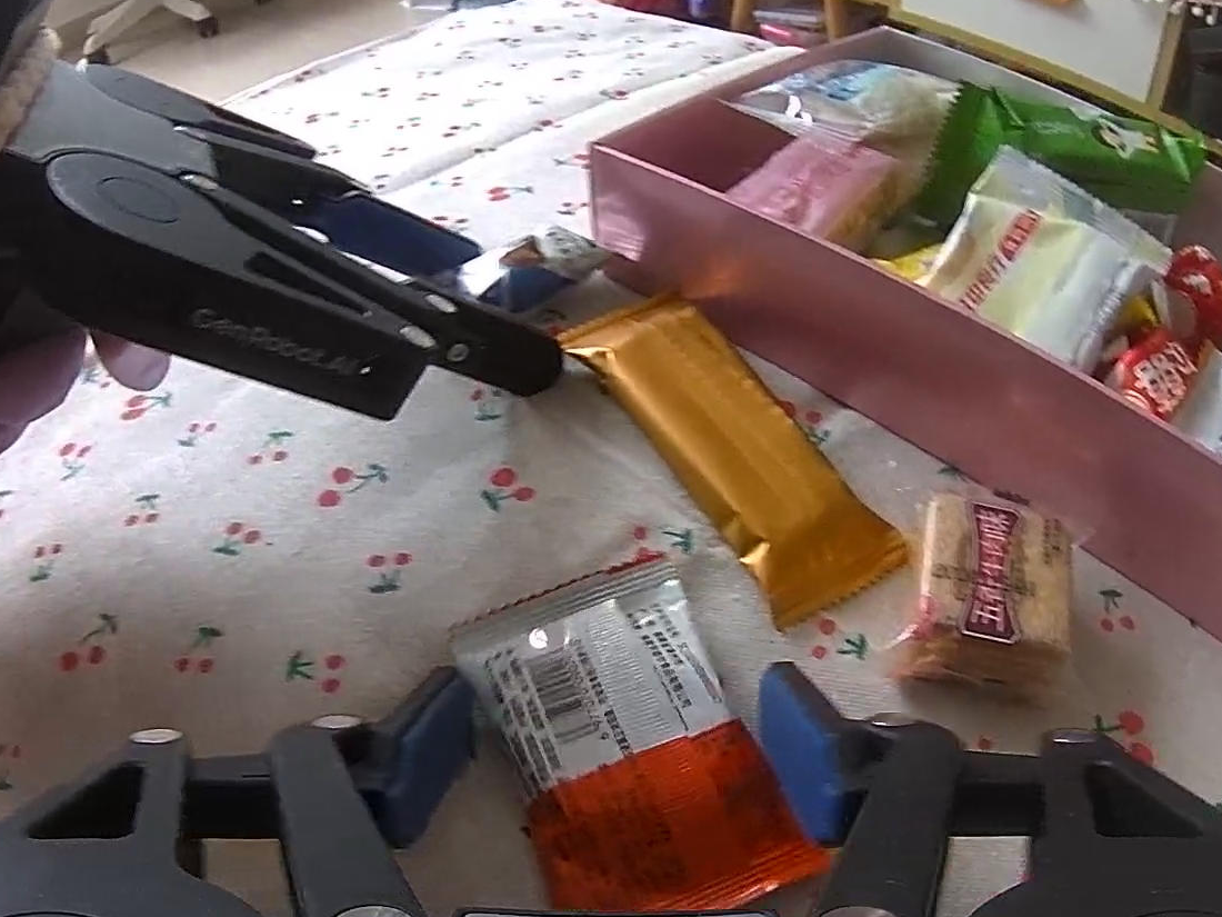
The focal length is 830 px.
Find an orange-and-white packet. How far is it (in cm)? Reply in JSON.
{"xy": [640, 733], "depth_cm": 14.4}
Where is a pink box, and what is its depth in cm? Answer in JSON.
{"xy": [1007, 396], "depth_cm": 17.9}
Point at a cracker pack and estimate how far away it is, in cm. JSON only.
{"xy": [989, 595], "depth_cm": 15.6}
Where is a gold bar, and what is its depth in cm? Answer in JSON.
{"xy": [734, 448], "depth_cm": 19.2}
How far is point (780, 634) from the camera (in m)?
0.172
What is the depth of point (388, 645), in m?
0.169
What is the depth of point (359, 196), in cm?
21.5
